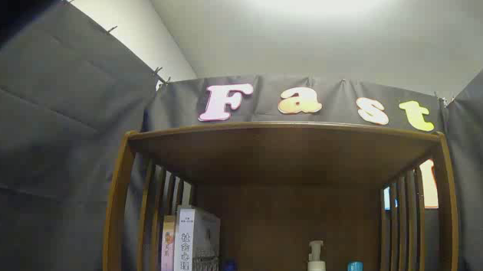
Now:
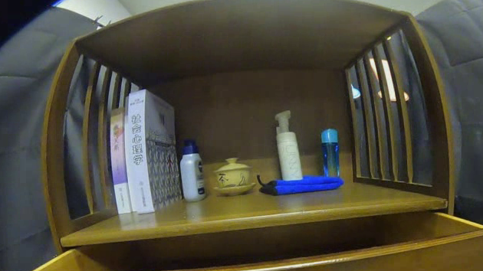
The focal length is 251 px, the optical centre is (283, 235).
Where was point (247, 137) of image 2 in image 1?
[282, 253]
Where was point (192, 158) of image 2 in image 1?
out of view
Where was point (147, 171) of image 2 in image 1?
out of view
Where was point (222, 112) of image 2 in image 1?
[264, 227]
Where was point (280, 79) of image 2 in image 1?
[320, 198]
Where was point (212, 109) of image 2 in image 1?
[256, 223]
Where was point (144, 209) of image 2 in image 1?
out of view
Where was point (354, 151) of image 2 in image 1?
out of view
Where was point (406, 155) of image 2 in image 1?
out of view
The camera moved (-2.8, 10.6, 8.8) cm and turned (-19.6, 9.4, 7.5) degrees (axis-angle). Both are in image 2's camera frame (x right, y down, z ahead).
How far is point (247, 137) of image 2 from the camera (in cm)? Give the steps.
Same point in image 1: (282, 253)
Lens distortion: too large to triangulate
Depth ≈ 54.7 cm
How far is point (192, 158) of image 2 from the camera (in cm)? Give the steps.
Same point in image 1: out of view, so can't triangulate
Depth ≈ 42.6 cm
